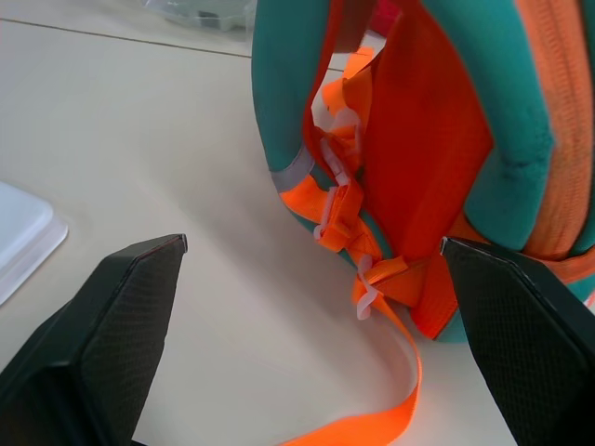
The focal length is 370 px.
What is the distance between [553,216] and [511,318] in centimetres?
3.9

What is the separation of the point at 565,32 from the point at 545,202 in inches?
1.53

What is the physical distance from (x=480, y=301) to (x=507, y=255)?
0.01 m

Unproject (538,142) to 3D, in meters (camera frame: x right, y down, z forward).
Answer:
(0.058, -0.019, 0.085)

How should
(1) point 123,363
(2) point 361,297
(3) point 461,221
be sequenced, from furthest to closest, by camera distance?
(2) point 361,297, (3) point 461,221, (1) point 123,363

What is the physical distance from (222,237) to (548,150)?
153 millimetres

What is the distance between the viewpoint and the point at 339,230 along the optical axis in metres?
0.17

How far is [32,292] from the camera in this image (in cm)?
16.9

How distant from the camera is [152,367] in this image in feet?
0.26

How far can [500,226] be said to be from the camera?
0.325 ft

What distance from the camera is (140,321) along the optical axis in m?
0.07

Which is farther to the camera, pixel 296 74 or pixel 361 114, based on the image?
pixel 361 114

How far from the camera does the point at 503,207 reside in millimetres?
97

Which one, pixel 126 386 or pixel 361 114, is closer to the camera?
pixel 126 386

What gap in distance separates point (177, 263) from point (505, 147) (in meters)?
0.09

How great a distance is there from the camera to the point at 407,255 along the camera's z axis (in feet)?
0.47

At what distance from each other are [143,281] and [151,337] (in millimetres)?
14

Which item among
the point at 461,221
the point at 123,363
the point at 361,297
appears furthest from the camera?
the point at 361,297

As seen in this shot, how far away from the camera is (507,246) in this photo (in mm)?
100

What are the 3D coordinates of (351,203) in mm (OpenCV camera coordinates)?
(28, -9, 175)

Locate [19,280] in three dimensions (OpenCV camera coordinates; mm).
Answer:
(-128, 27, 169)

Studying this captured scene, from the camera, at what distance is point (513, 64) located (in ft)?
0.27

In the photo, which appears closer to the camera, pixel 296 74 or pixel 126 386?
pixel 126 386
